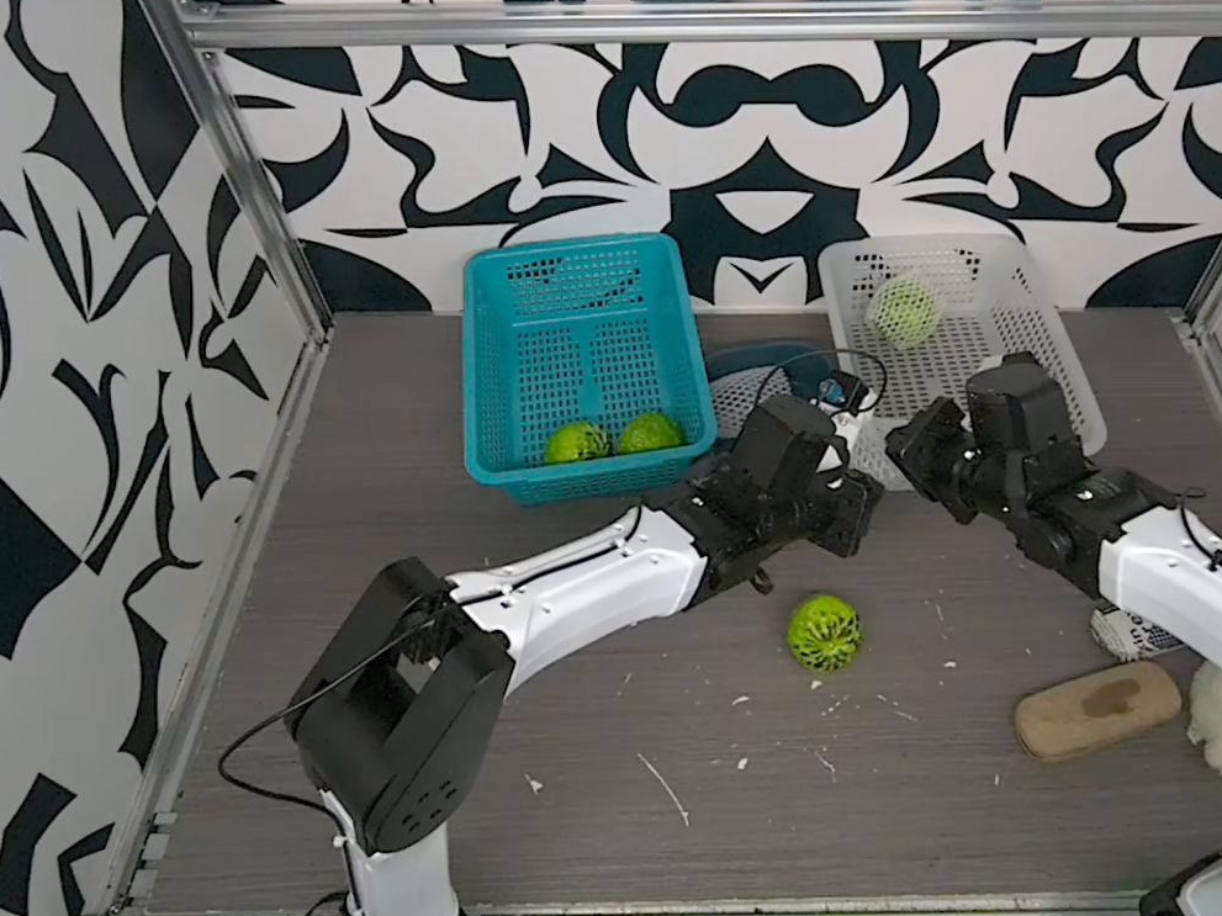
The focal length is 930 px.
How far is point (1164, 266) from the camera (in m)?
1.211
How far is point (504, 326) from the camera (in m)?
1.190
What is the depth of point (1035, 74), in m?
1.014
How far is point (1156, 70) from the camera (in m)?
1.016
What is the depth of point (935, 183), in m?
1.108
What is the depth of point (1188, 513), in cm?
59.0
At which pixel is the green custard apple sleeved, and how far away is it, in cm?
(904, 313), 113.1 cm
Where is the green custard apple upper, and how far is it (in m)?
(824, 635), 0.880 m
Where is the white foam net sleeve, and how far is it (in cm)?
(904, 310), 112.8 cm
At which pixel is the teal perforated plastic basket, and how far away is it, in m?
(559, 333), 1.201 m
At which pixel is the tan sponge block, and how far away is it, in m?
(1054, 719), 0.861 m
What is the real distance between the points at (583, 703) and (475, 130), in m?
0.641
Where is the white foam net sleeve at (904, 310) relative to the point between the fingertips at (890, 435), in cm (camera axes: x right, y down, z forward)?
6.3, -14.5, 26.1
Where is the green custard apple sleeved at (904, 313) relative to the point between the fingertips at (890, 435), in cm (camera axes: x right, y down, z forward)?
6.4, -14.1, 26.4
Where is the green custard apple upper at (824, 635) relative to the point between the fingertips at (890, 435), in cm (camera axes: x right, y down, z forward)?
-6.0, 18.8, 1.3
